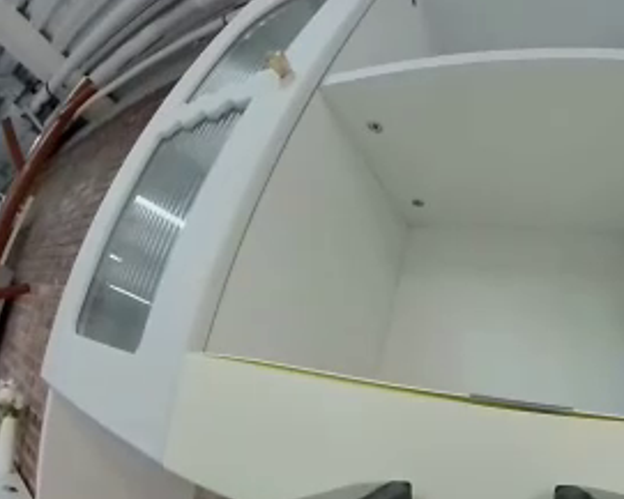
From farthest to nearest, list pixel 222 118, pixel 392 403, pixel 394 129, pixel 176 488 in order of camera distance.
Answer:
pixel 176 488, pixel 222 118, pixel 394 129, pixel 392 403

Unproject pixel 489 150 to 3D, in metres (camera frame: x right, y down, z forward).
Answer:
(0.160, -0.103, 0.308)

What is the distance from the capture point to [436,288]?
1.382 feet

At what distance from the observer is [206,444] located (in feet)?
0.562

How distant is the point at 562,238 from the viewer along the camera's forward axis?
35.0 cm

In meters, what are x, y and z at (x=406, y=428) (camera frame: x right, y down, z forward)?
(0.031, 0.067, 0.118)

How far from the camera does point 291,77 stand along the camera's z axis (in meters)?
0.334

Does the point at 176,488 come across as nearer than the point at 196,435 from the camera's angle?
No

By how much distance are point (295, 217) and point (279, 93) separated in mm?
114

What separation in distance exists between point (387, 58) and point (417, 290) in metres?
0.294

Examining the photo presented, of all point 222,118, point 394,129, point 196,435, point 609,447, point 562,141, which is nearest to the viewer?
point 609,447

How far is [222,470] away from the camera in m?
0.161

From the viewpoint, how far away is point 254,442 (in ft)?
0.504

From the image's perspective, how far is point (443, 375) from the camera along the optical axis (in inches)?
14.38

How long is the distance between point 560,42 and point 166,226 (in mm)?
559

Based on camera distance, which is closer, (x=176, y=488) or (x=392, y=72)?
(x=392, y=72)

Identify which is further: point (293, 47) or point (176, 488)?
point (176, 488)

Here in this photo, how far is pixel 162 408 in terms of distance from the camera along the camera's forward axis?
8.63 inches

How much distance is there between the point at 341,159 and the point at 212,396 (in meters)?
0.254

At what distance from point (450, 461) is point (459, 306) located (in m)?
0.315

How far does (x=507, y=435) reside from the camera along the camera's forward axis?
0.317 ft

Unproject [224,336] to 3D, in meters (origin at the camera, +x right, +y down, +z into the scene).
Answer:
(-0.062, 0.057, 0.251)

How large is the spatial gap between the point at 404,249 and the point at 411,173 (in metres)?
0.123
